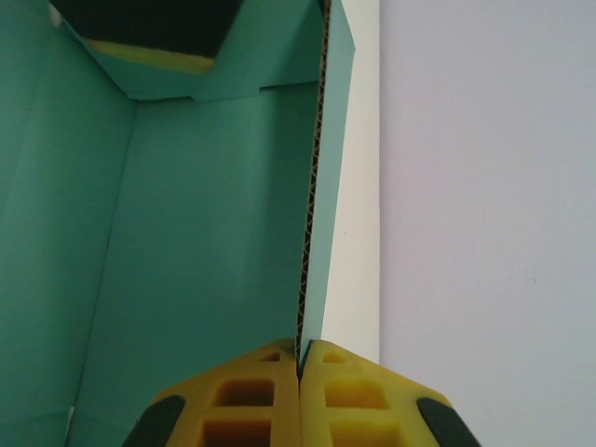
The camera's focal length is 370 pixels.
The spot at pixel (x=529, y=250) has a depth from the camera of 38.6 cm.
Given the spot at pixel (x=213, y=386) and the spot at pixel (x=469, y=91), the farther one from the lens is the spot at pixel (x=469, y=91).
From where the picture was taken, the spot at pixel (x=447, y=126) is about 42.1 cm away.
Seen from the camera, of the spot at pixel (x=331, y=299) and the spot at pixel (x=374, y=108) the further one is the spot at pixel (x=374, y=108).
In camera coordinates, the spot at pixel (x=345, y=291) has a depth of 38.9 cm.
